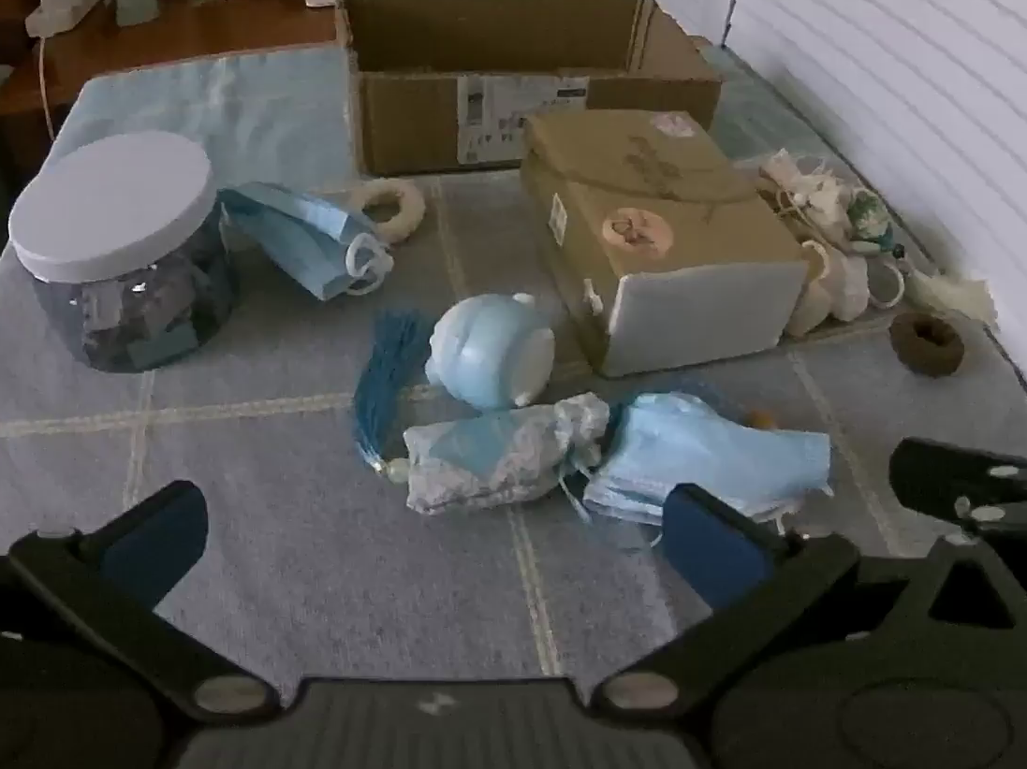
The depth of the brown scrunchie at [925, 340] is 28.7 cm.
The range from the camera to the nightstand at [181, 31] is 72.0 cm.
Seen from the camera, of the checked blue mat at [275, 443] and the wrapped tissue pack at [506, 455] the further one is the checked blue mat.
Measured across, the pale blue round toy at [491, 350] comes to 4.8 cm.
The distance between the camera and the pale blue round toy at [491, 350] comes out to 25.5 cm.
Between the blue tassel at [384, 373] and the white-lidded jar at [125, 248], the lens is nearest to the white-lidded jar.
